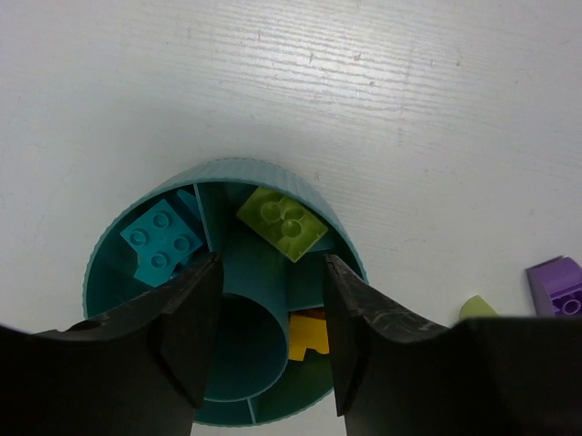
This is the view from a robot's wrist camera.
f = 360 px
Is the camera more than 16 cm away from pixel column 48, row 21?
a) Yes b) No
a) Yes
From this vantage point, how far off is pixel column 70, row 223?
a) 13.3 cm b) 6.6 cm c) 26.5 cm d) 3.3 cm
c) 26.5 cm
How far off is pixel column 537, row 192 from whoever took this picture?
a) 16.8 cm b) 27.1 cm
b) 27.1 cm
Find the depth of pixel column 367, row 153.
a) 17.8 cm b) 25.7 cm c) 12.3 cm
b) 25.7 cm
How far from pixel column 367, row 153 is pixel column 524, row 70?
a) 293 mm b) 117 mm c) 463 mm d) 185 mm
b) 117 mm
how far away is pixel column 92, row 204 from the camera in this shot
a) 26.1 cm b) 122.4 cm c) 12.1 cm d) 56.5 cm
a) 26.1 cm
